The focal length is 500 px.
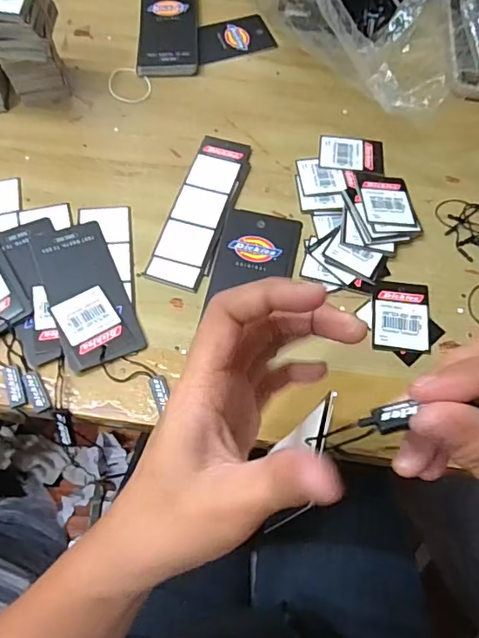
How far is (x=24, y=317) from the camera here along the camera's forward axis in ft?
1.060

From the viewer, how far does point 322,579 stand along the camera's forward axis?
444 mm

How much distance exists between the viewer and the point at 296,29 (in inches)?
18.29

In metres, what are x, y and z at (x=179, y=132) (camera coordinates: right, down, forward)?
(-0.049, -0.152, 0.408)

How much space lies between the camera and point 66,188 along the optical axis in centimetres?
38.1

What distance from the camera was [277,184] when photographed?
1.262 ft

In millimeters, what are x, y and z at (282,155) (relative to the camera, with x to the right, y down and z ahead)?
(34, -129, 398)

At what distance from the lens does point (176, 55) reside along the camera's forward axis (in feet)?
1.429

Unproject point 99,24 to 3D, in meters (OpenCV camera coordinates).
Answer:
(-0.129, -0.272, 0.465)

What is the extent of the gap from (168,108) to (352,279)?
0.216m

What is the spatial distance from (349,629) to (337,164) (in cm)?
38.9

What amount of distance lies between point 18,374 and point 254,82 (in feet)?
1.012

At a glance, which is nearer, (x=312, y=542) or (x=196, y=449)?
(x=196, y=449)

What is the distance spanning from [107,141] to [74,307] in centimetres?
15.6

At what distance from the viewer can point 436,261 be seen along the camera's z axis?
0.356m

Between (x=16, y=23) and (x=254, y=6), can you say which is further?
(x=254, y=6)

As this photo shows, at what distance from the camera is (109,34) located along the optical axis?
0.458m

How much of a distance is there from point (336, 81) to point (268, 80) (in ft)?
0.194

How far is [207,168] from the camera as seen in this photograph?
38.3cm

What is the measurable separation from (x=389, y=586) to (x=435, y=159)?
365 millimetres

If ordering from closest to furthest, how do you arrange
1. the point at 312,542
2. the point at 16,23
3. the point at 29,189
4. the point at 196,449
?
the point at 196,449, the point at 16,23, the point at 29,189, the point at 312,542

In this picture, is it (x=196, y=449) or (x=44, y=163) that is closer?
(x=196, y=449)

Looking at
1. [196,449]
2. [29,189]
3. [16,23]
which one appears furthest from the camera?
[29,189]
